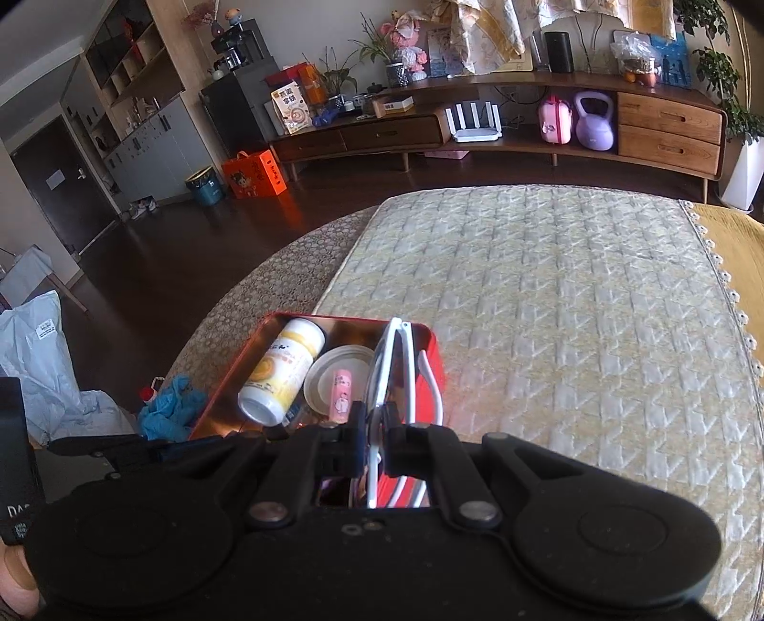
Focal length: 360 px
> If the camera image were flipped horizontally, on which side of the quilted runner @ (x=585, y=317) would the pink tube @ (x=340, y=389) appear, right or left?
Right.
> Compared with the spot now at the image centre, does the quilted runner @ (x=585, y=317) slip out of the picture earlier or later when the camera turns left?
Earlier.
